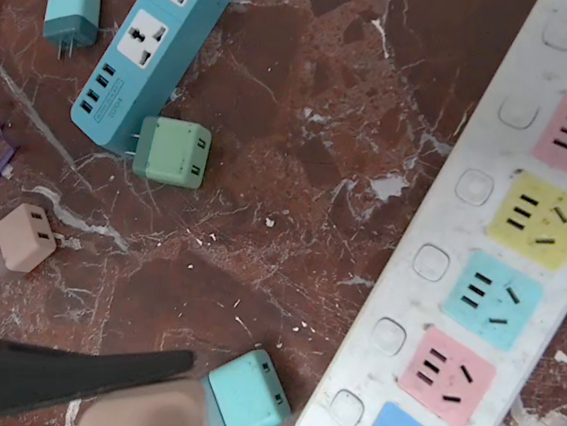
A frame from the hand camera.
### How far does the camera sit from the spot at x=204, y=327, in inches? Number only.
13.7

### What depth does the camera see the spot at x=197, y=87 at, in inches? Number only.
14.8

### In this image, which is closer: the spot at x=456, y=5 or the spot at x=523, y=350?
spot at x=523, y=350

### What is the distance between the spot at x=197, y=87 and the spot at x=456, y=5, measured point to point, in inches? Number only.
7.1

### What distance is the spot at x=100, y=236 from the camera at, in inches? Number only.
15.2

